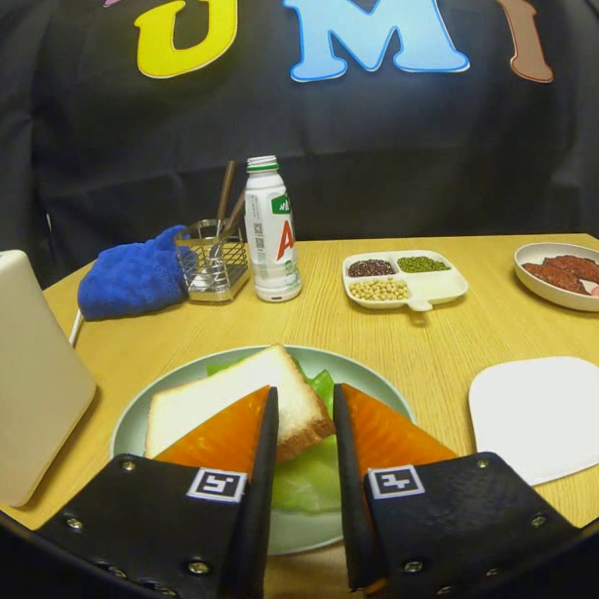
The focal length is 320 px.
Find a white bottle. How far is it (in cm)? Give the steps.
Position in the image: (271, 230)
Opposite edges: (245, 232), (292, 226)
Size in pixels = √((292 - 245)² + (232 - 226)²) = 47 px
Physical size ≈ 6.1 cm
Distance = focal length × physical size / size in pixels = 320 × 6.1 / 47 = 41.5 cm
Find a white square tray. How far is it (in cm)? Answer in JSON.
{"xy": [549, 420], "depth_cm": 16.2}
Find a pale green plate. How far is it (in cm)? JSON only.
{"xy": [379, 386], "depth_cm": 22.0}
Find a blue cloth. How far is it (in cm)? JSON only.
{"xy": [134, 276], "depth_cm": 40.0}
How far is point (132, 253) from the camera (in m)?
0.459
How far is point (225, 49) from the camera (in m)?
0.529
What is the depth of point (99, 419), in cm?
20.4
